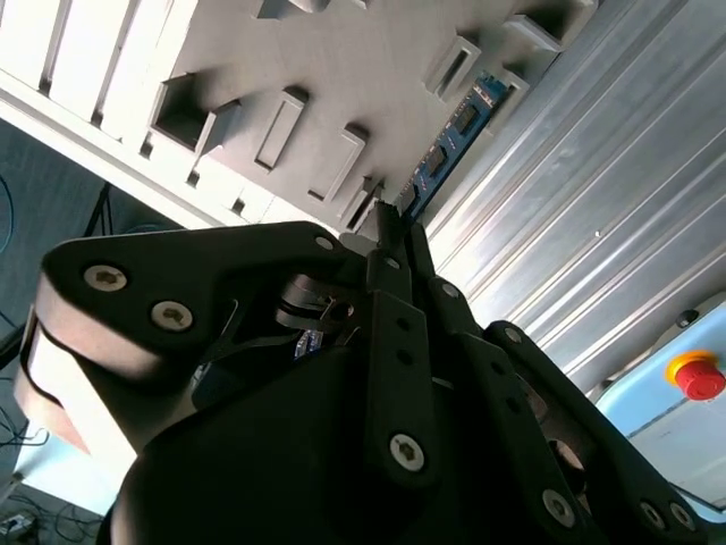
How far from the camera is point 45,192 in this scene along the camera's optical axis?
1303 millimetres

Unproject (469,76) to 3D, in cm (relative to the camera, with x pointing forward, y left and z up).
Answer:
(28.5, -6.8, 12.2)

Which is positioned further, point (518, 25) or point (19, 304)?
point (19, 304)

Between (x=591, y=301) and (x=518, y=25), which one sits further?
(x=591, y=301)

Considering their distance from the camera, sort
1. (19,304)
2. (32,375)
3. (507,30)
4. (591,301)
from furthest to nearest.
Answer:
(19,304) > (591,301) > (507,30) > (32,375)

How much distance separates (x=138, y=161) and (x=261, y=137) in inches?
4.33

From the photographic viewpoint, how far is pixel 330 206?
33.6cm

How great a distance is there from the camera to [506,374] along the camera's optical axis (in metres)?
0.095

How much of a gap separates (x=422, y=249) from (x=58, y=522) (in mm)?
2727

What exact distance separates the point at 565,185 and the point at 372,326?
27.6 centimetres

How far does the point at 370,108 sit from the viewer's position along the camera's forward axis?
300mm

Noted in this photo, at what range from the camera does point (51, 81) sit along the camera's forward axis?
1.049 ft

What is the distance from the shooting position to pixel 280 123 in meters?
0.301

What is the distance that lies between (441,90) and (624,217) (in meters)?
0.168

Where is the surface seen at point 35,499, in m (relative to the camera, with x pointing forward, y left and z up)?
(1.994, 1.462, -1.032)

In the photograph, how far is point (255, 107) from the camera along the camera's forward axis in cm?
30.7

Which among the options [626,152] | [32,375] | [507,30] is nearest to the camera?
[32,375]

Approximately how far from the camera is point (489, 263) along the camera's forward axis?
355 mm

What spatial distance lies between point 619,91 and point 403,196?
0.684ft

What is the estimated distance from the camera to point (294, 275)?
10.9cm

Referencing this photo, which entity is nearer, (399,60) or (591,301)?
(399,60)

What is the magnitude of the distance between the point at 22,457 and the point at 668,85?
2.266 meters

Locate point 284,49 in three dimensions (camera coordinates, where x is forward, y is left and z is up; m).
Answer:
(0.286, 0.050, 0.141)
